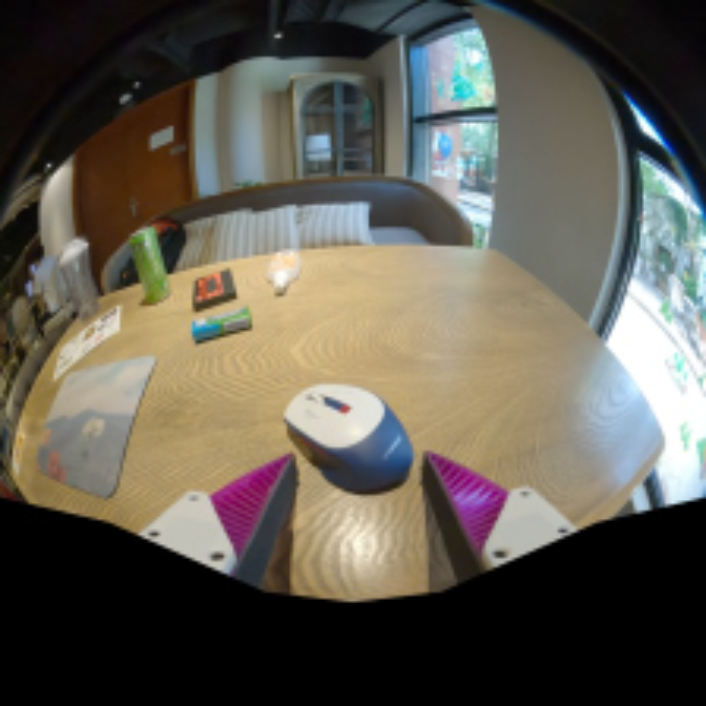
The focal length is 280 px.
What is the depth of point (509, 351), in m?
0.30
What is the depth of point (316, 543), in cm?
15.2
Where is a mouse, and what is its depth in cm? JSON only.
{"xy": [357, 445], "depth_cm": 17.5}
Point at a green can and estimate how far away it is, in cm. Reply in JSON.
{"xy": [143, 244], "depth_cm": 35.8}
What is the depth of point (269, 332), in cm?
33.9
